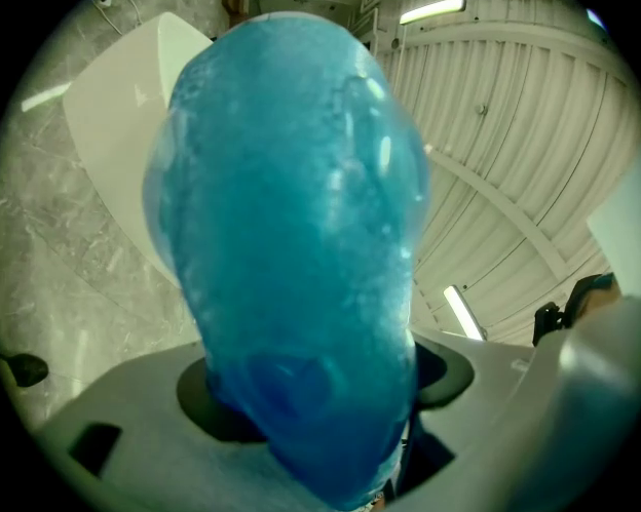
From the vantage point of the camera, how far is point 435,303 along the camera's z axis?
201.3cm

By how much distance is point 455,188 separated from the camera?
1.433m

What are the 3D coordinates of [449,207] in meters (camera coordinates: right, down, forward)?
(1.653, -0.626, 1.585)

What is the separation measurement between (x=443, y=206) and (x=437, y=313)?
1.607 metres

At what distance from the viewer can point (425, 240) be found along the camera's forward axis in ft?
6.843

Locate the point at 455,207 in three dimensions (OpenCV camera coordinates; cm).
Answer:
(167.2, -60.4, 149.6)

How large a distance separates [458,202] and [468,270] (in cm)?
84.5

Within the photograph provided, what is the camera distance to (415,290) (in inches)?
95.75

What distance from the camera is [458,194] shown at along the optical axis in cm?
141.2

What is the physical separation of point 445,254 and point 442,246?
12.3cm

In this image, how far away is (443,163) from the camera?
1508 millimetres

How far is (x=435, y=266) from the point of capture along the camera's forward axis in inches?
77.42

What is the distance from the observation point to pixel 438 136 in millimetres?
1444

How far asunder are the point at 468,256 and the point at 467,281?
324 mm

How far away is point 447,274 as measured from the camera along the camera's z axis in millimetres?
1754

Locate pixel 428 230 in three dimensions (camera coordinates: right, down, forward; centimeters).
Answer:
(160.7, -38.4, 199.5)
